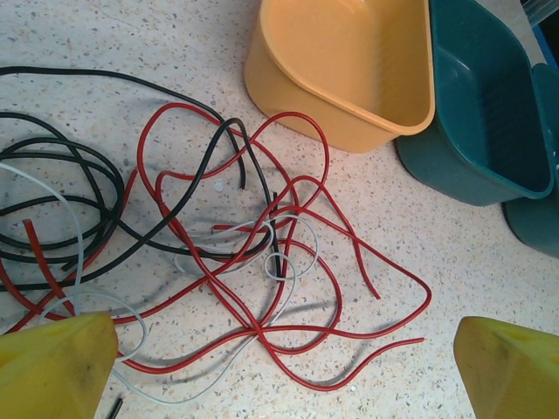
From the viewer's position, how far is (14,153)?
0.629 ft

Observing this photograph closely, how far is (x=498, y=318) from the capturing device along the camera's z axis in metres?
0.334

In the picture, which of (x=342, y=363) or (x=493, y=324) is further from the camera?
(x=342, y=363)

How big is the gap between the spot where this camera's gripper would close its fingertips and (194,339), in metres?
0.133

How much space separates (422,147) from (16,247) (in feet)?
1.019

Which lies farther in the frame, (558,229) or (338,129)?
(558,229)

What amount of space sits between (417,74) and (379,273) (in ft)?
0.609

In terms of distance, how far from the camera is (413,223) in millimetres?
324

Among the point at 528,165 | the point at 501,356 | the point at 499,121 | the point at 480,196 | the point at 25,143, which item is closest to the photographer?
the point at 501,356

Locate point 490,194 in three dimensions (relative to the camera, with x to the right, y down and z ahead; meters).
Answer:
(0.204, -0.014, 0.326)

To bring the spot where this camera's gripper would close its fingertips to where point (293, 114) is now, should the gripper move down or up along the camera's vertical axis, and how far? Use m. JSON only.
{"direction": "up", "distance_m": 0.102}

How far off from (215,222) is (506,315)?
12.20 inches

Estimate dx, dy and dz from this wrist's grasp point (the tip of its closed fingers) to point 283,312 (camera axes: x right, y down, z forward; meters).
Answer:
(0.002, 0.038, 0.144)

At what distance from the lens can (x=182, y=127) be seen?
24.9 centimetres

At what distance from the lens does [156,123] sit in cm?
24.1

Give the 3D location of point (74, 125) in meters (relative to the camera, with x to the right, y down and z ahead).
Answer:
(-0.131, -0.054, 0.216)

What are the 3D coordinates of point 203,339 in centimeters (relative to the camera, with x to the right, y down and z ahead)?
(-4.7, 8.0, 20.9)

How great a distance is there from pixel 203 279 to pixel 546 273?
1.347ft

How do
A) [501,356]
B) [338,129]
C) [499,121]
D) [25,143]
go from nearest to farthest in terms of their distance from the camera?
[501,356]
[25,143]
[338,129]
[499,121]

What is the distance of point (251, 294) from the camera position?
231 mm

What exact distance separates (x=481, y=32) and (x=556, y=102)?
163 mm

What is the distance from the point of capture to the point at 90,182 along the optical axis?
206 mm

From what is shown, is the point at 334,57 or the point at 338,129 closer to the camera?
the point at 338,129

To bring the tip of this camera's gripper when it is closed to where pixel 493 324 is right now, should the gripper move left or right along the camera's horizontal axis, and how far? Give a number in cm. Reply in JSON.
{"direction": "right", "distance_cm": 5.1}

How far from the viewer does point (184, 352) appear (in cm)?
20.2

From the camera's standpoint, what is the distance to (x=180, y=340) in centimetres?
20.3

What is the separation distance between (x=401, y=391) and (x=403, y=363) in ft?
0.066
